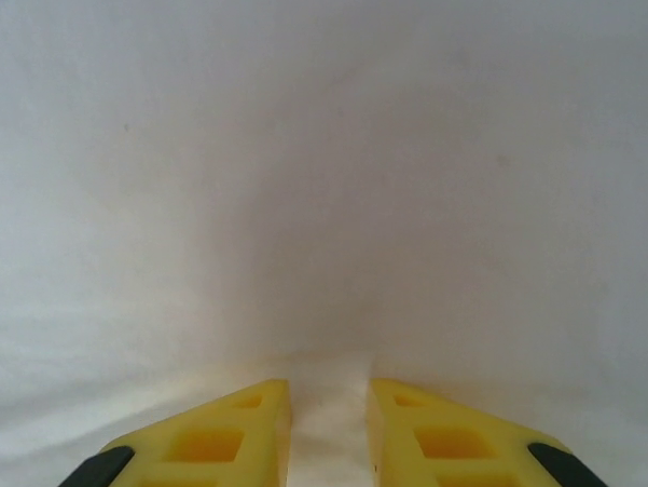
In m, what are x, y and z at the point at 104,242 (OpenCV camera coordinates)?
(-0.047, 0.000, 0.091)

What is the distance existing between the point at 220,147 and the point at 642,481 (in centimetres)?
12.2

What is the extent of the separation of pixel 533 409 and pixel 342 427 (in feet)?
0.146

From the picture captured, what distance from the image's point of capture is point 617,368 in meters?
0.089

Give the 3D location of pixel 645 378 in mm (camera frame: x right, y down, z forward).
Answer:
(67, 28, 89)

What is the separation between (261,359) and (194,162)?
47 millimetres

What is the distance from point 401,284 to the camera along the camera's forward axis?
0.086m

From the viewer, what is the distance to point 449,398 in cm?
9.7

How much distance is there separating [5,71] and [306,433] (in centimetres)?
10.2

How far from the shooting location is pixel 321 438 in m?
0.108

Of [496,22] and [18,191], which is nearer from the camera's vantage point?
[496,22]

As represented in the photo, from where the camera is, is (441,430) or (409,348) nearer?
(441,430)

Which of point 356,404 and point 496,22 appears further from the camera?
point 356,404

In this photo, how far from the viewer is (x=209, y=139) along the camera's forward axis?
78 mm

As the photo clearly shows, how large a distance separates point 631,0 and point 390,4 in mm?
35

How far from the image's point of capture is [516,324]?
8.7cm

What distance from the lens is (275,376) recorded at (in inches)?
3.96

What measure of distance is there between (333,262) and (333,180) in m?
0.017

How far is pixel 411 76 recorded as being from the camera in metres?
0.069

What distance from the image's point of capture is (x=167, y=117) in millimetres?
77

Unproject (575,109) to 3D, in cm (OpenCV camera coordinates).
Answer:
(4.1, -2.2, 6.9)
